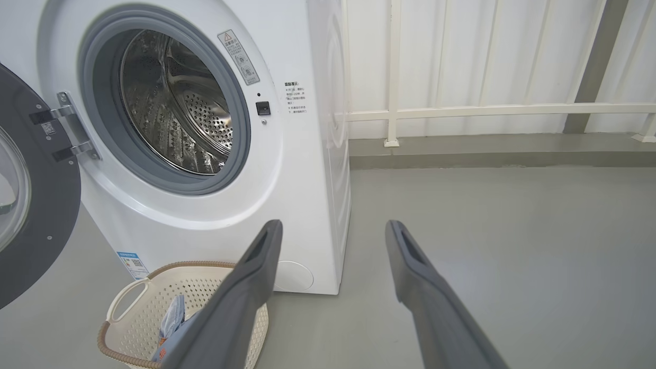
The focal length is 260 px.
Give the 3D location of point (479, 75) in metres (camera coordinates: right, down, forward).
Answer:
(0.614, -0.442, 1.066)

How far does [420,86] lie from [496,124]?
41.8 cm

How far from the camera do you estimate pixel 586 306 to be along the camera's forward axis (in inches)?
20.74

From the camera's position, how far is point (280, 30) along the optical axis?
1.129 ft

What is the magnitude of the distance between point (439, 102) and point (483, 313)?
2.845ft

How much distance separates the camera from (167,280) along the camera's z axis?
0.578 meters

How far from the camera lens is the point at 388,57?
108.4 cm

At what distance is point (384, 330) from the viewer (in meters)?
0.537

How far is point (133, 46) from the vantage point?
1.603ft

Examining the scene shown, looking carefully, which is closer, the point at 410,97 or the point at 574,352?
the point at 574,352

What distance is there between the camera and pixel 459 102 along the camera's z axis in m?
1.132

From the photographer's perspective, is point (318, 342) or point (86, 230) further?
point (86, 230)

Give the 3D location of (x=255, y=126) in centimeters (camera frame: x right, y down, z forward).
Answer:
(-12.2, -9.7, 43.8)

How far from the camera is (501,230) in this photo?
756 millimetres

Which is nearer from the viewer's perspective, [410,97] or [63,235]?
[63,235]

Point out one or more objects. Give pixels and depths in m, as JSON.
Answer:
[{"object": "raised grey kerb", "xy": [505, 151], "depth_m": 1.058}]

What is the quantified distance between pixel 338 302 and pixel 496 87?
41.59 inches

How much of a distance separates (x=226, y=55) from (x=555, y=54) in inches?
48.53
